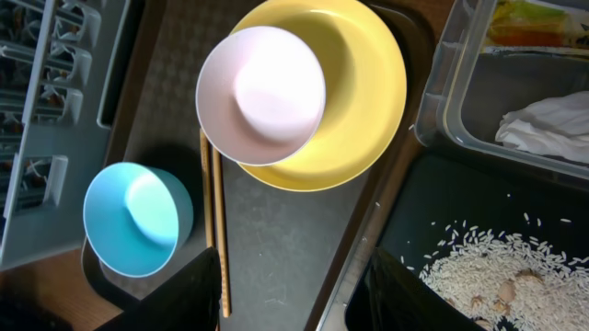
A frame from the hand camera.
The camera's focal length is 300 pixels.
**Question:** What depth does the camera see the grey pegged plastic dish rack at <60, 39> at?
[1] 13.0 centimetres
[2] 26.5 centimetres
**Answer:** 2

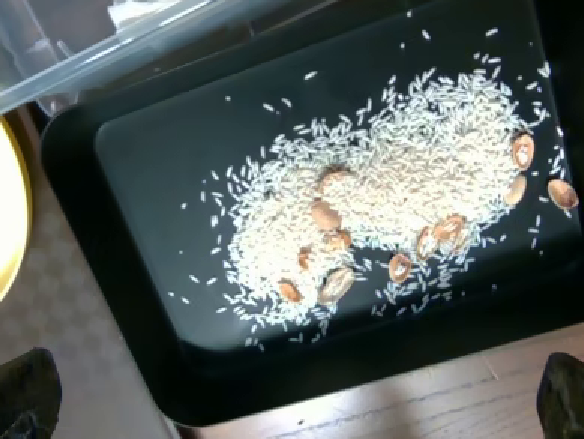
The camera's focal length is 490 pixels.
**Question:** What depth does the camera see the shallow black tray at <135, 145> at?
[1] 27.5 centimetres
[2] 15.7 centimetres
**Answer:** 1

